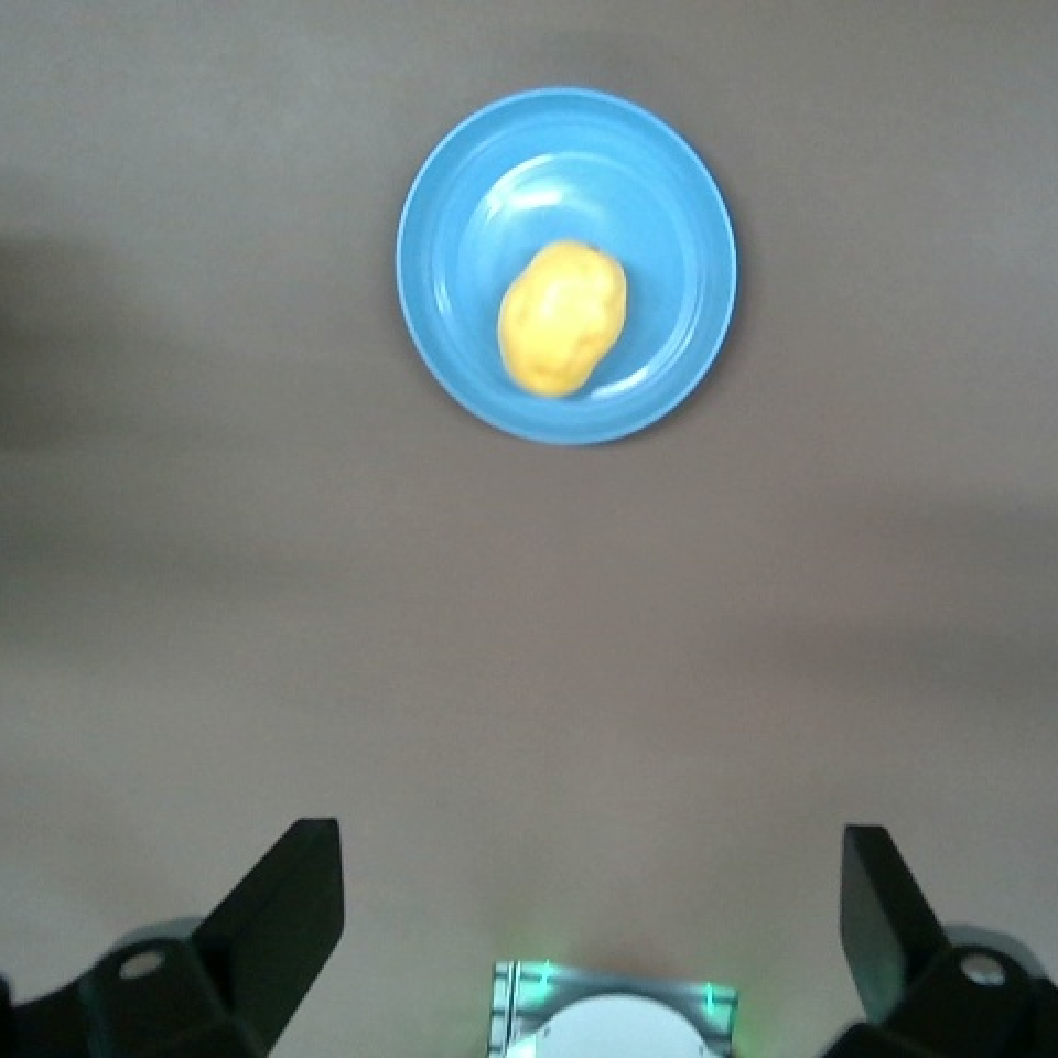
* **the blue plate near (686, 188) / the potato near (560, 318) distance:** 107 millimetres
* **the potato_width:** 91 millimetres
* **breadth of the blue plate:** 202 millimetres
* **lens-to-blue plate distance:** 494 millimetres
